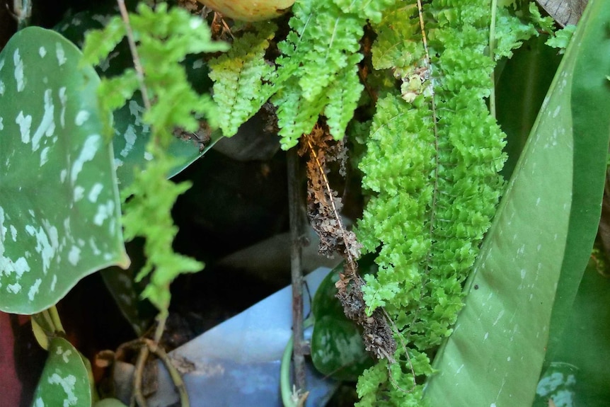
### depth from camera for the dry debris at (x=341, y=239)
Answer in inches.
10.3 inches

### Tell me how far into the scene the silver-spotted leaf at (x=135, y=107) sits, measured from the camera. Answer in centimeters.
25.5 centimeters

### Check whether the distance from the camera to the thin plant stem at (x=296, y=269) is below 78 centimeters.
yes

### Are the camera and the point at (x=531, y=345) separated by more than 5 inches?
yes

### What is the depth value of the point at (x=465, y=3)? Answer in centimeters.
25.2 centimeters

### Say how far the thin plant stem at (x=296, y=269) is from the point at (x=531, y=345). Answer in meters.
0.107 meters

